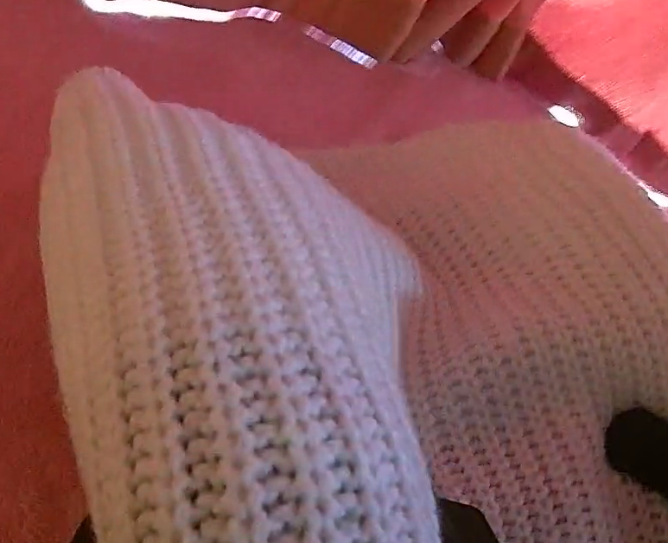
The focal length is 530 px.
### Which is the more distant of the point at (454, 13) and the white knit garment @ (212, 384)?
The point at (454, 13)

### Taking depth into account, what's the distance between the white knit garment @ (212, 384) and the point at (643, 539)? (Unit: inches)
5.1 inches

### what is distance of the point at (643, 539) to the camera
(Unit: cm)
12.0 centimeters

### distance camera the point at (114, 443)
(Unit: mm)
81 millimeters

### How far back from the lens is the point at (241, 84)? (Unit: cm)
32.6 centimeters

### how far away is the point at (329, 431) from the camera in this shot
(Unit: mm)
83 millimeters

